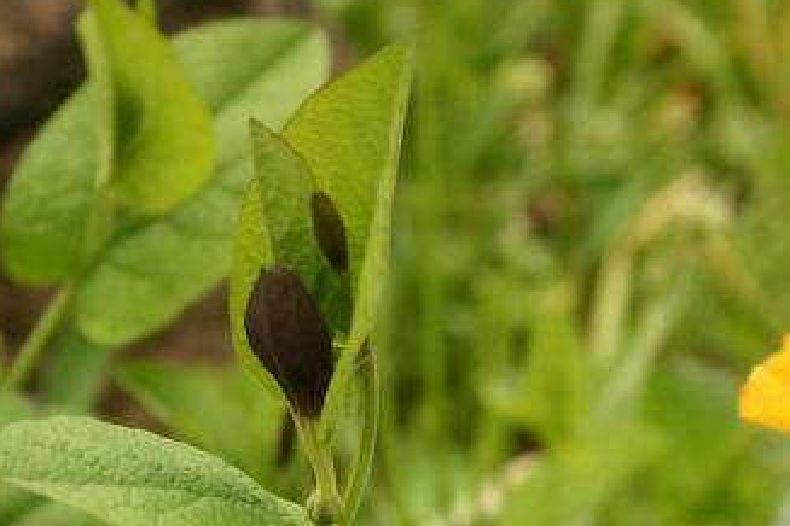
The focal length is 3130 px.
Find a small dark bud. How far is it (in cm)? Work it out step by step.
Position in the image: (291, 339)
Opposite edges: (269, 266), (315, 416)
Apparent size = sqrt((315 - 269)**2 + (416 - 266)**2) = 157 px
Actual size ~ 1.3 cm
Distance from the camera = focal length * actual size / apparent size = 3130 * 1.3 / 157 = 25.9 cm
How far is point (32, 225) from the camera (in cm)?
34.9
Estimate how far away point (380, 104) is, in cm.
26.4
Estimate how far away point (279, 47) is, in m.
0.364
